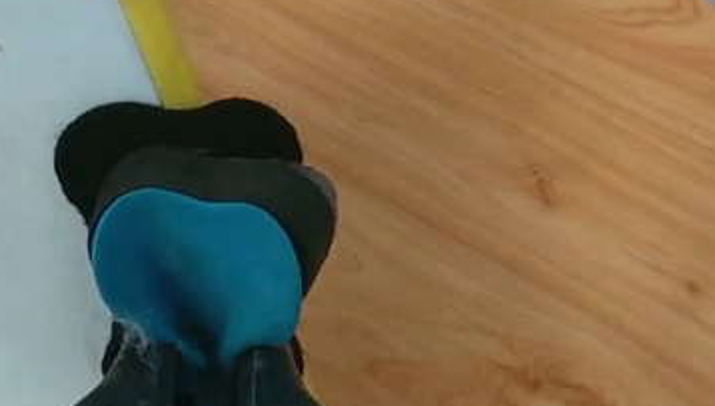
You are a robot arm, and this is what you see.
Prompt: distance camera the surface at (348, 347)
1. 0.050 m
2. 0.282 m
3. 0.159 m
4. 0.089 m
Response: 2

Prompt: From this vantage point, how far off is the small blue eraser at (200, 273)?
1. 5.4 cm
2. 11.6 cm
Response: 2

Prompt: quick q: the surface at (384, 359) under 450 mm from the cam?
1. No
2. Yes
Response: 2

